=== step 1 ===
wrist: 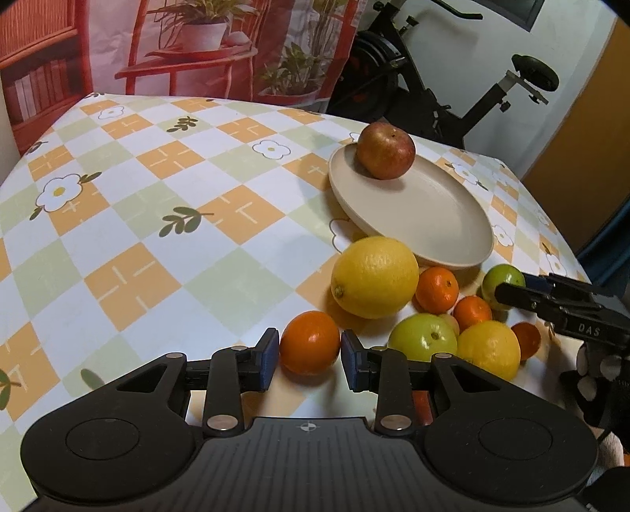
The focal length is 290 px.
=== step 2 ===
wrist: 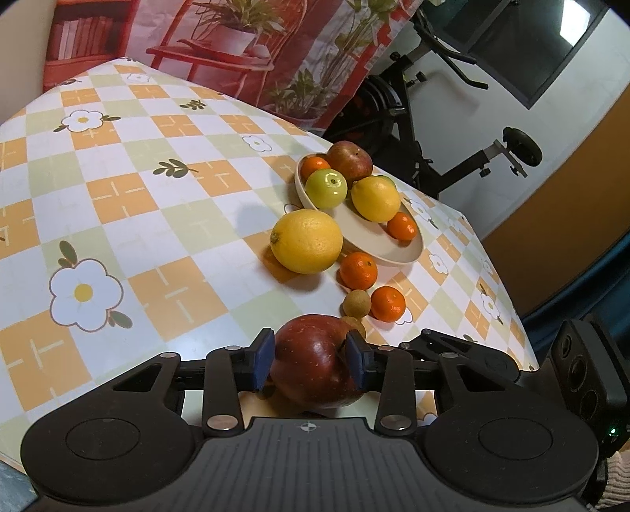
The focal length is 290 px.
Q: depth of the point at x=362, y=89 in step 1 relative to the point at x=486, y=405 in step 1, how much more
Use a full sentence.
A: Behind the point at x=486, y=405 in step 1, at a greater camera distance, sits the point at x=362, y=89 in step 1, by 1.119 metres.
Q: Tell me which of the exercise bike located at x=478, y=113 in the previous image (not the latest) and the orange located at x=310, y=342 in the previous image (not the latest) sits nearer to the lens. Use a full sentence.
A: Between the exercise bike located at x=478, y=113 in the previous image (not the latest) and the orange located at x=310, y=342 in the previous image (not the latest), the one that comes first in depth is the orange.
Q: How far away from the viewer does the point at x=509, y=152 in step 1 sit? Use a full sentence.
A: The range from the camera to the point at x=509, y=152 in step 1 is 1.143 metres.
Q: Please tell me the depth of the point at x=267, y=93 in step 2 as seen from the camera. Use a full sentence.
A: The z-distance from the camera to the point at x=267, y=93 in step 2 is 0.950 metres.
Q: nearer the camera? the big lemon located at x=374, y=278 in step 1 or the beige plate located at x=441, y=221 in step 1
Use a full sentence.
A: Comparing how far the big lemon located at x=374, y=278 in step 1 and the beige plate located at x=441, y=221 in step 1 are from the camera, the nearer is the big lemon.
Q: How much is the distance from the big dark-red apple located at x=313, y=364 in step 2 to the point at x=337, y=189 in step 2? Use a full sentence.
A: The segment joining the big dark-red apple located at x=313, y=364 in step 2 and the point at x=337, y=189 in step 2 has a length of 0.227 metres.
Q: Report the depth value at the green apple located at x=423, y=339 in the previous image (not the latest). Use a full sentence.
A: As far as I can tell, the green apple located at x=423, y=339 in the previous image (not the latest) is 0.167 metres from the camera.
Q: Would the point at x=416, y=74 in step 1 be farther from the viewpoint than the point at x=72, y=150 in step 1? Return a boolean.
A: true
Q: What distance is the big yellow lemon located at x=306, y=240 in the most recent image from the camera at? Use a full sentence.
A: Measured from the camera, the big yellow lemon located at x=306, y=240 in the most recent image is 0.233 metres away.
